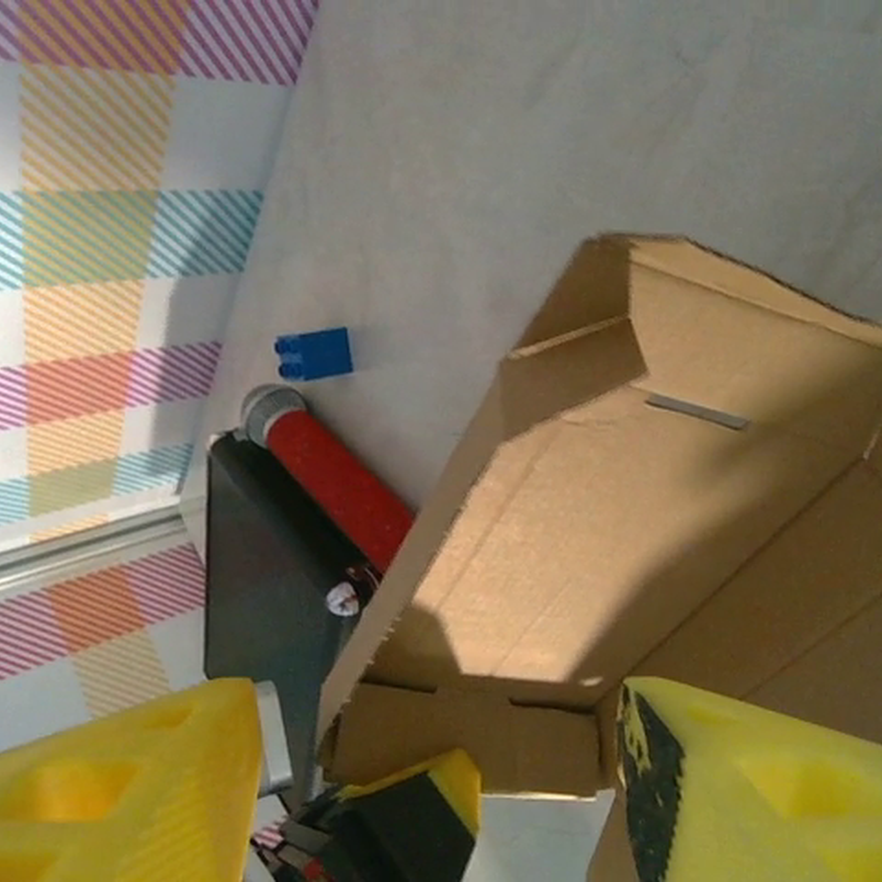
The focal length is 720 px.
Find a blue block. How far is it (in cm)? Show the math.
Position in the image: (320, 353)
Edges: (280, 360), (349, 349)
Apparent size = sqrt((349 - 280)**2 + (360 - 349)**2) = 70 px
True size ~ 4.7 cm
Distance from the camera = focal length * true size / apparent size = 720 * 4.7 / 70 = 48.3 cm
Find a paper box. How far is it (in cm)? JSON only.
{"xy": [693, 440], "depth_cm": 23.3}
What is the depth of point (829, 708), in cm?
24.2
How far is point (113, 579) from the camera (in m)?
0.869
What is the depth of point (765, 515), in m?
0.264
